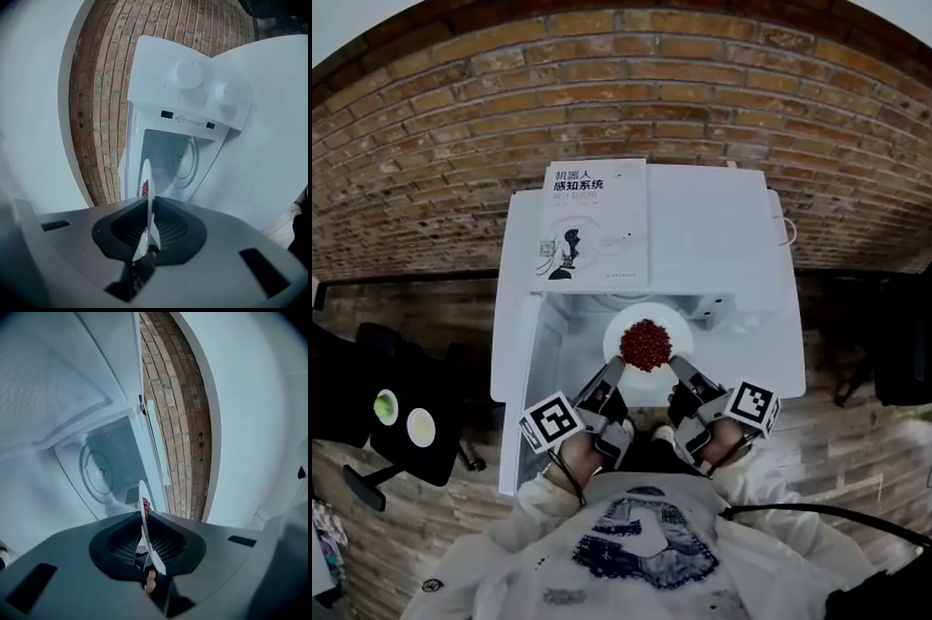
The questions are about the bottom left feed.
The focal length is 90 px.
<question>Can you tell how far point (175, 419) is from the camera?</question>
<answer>53.5 centimeters</answer>
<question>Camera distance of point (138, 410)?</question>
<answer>15.1 centimeters</answer>
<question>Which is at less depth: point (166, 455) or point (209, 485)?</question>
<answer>Point (166, 455)</answer>
